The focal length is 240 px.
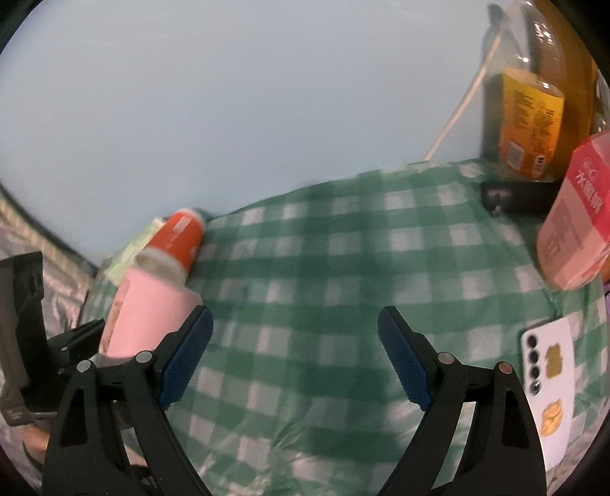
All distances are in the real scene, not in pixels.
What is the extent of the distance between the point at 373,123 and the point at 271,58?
14.1 centimetres

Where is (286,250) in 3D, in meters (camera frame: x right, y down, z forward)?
(-0.012, 0.003, 0.286)

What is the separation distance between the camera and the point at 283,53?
0.18m

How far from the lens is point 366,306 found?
0.21 metres

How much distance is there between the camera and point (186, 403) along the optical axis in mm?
209

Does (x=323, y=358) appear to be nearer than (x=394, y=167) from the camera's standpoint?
Yes

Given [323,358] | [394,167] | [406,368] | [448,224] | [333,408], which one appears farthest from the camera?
[394,167]

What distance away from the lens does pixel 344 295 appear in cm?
22.5

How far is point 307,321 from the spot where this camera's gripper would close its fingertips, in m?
0.10

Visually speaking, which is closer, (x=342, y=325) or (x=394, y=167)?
(x=342, y=325)

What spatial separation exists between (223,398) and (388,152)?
1.160 feet

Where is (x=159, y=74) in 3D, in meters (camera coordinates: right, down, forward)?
(-0.162, -0.204, 0.185)

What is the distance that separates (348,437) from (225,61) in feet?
1.24

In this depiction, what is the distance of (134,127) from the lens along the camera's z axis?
0.785 ft

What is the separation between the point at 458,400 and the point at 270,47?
0.29 m

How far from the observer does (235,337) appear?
24.1 cm

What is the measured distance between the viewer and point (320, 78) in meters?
0.20

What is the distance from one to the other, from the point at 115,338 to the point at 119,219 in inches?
15.58

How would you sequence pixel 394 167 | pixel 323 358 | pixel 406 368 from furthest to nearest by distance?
pixel 394 167, pixel 323 358, pixel 406 368

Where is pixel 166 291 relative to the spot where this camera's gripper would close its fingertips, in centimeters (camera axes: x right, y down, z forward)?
(-9.0, -0.7, 1.2)

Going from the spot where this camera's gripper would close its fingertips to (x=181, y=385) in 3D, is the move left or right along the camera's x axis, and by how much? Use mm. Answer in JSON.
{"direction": "left", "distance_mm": 44}

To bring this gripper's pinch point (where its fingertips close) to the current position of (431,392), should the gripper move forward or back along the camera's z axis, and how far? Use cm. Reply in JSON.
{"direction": "back", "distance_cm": 7.4}

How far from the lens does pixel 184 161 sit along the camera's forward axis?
0.974ft

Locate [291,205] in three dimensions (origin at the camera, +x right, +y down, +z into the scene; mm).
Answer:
(-8, -59, 329)

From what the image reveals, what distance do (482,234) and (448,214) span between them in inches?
1.83

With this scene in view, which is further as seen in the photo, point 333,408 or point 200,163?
point 200,163

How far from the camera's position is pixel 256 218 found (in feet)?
1.12
